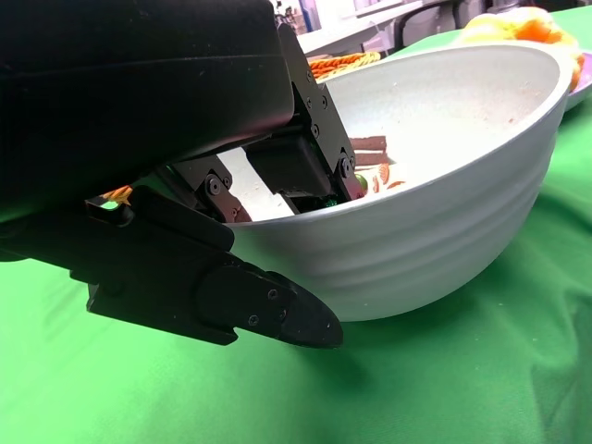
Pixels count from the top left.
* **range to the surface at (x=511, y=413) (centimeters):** 13.4
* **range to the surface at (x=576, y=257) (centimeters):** 17.9
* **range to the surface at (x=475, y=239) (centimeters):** 12.9
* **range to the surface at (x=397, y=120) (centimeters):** 25.6
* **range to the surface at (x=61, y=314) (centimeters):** 29.7
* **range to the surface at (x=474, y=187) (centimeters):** 11.0
